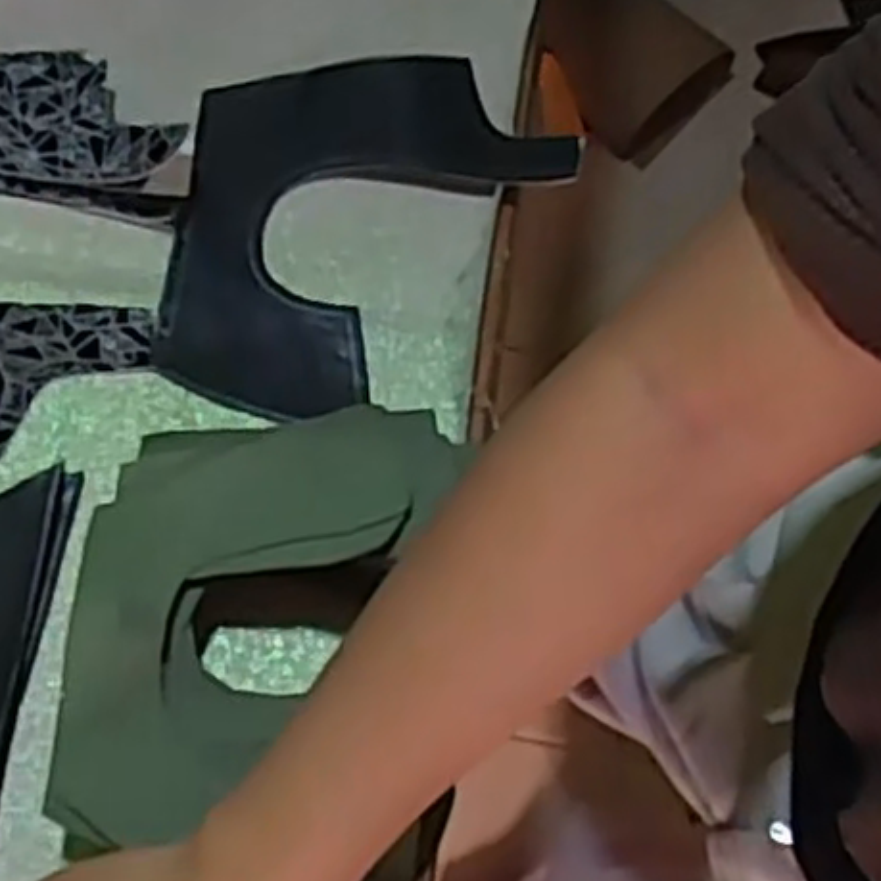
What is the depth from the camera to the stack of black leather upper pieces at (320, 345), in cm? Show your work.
Opposite edges: (190, 163), (580, 163)
Actual size parallel to the image plane ≈ 17.5 cm
Apparent size = 580 − 190 = 390 px
Focal length ≈ 1300 px
Distance = focal length × actual size ÷ apparent size = 1300 × 17.5 ÷ 390 = 58.3 cm
